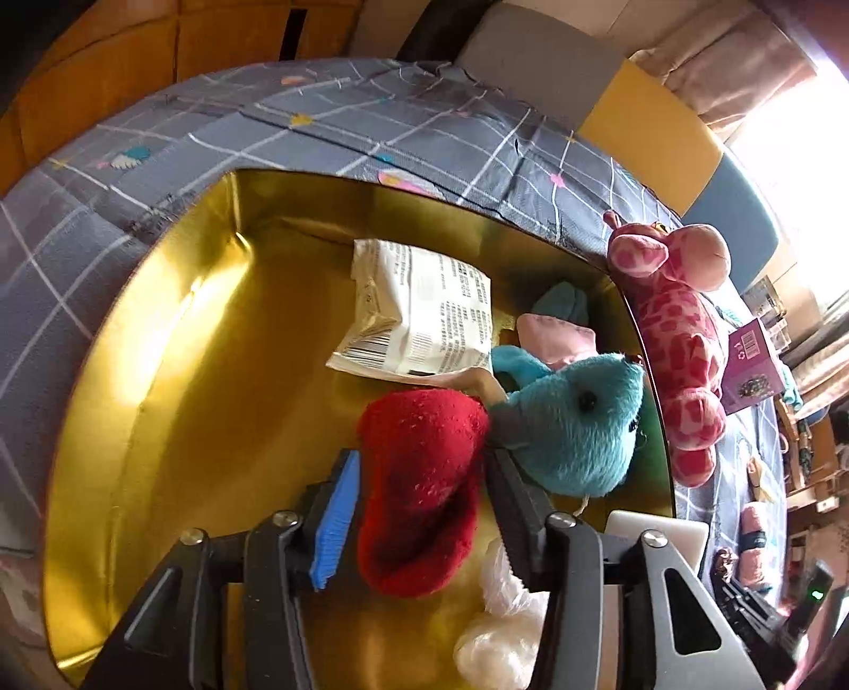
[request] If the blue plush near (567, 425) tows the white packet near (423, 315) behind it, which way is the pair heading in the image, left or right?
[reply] Right.
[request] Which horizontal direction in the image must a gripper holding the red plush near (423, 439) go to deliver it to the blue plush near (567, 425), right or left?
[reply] Right.
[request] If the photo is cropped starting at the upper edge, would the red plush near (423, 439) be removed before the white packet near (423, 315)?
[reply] No.
